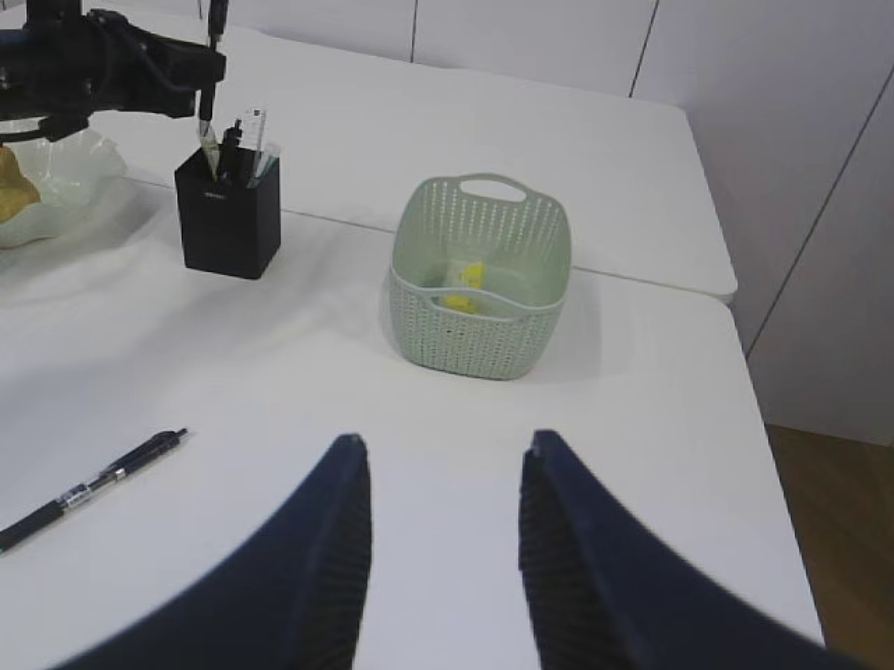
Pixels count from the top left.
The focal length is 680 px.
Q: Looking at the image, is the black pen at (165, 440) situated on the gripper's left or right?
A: left
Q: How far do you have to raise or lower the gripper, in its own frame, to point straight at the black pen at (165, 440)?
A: 8.6 in down
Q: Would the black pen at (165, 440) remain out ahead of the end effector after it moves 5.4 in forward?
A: yes
